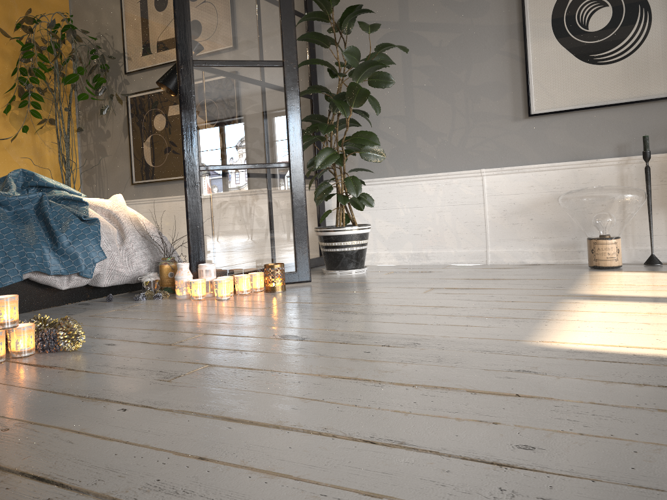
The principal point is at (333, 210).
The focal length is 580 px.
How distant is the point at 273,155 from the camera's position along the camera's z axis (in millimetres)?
3129

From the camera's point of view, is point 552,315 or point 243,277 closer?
point 552,315

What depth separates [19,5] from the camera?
5.06m

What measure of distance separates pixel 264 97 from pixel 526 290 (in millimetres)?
1661

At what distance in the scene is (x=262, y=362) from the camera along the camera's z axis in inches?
61.1

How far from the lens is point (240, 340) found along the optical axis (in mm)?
1862

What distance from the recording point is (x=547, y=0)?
3.40 m

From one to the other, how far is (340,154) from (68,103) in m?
3.22

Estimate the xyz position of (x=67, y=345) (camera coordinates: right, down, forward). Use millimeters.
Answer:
(-834, 422, 1805)

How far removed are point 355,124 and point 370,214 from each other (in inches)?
25.5

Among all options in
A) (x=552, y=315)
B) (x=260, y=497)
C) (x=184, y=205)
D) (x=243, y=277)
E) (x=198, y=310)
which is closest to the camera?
(x=260, y=497)

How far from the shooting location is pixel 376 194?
400 centimetres

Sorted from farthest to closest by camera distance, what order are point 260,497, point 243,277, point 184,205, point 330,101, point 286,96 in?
point 184,205 > point 330,101 > point 286,96 > point 243,277 > point 260,497

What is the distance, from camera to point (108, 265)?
2.98 m

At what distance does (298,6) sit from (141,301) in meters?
2.34

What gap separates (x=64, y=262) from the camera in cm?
278

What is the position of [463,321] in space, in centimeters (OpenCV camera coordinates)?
(44, 37, 194)

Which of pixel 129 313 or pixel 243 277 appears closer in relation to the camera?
pixel 129 313

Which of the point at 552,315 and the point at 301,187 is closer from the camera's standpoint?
the point at 552,315

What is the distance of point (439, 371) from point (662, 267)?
7.14 ft

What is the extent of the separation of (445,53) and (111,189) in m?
3.29

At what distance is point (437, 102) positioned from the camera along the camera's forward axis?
3769 mm

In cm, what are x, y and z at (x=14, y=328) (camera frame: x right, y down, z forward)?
(-98, 36, 177)
